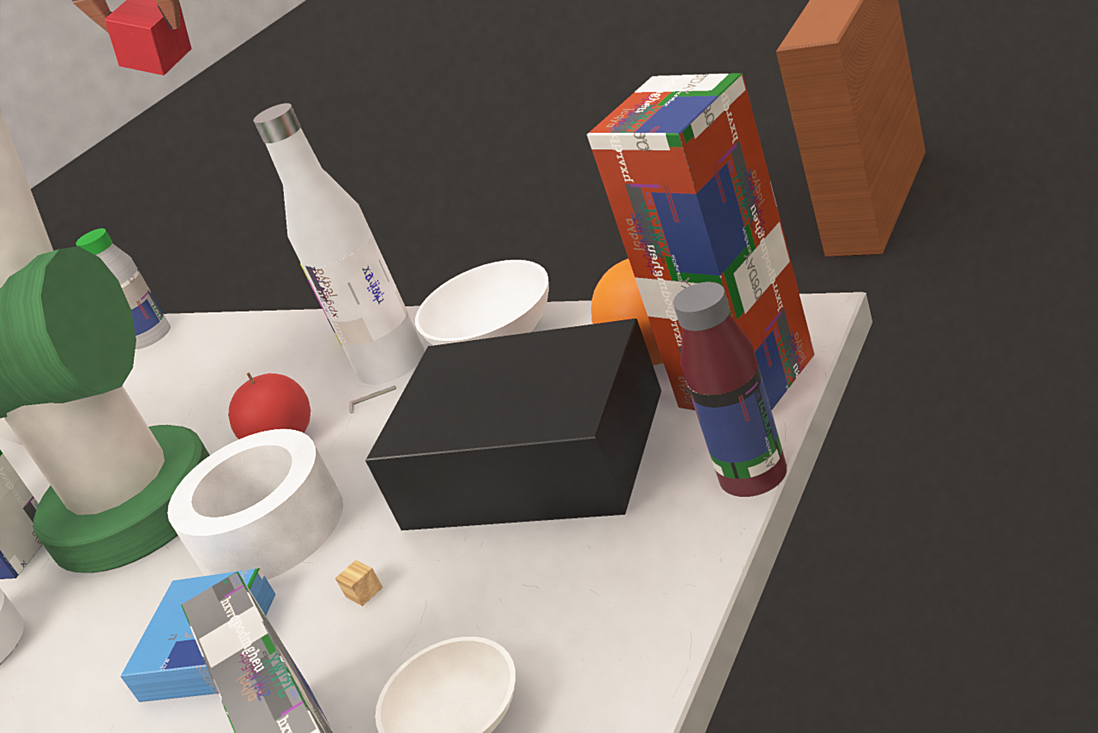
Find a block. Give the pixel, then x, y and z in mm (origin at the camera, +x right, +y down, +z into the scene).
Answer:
(358, 583), at (-120, 137, 799)

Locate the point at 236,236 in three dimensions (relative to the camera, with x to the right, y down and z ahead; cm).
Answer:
(-81.2, -33.7, 327.8)

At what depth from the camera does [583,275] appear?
2.502 m

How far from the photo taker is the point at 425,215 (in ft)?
9.819

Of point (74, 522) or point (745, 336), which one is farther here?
point (74, 522)

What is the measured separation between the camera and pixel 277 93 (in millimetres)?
4210

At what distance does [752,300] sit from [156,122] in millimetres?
3987

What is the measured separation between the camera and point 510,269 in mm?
1049

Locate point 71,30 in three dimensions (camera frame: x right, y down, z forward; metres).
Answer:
(-1.635, -1.150, 4.324)

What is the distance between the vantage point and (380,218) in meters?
3.069

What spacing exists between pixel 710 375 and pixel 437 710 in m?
0.243

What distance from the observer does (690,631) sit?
0.697 m

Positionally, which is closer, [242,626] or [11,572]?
[242,626]

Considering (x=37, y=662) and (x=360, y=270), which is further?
(x=360, y=270)

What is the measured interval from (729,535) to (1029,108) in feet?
6.585

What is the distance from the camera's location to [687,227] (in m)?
0.757

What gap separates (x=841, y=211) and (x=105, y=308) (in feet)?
5.072

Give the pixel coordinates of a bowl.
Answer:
[485,303]

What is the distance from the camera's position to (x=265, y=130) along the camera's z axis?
0.926 metres
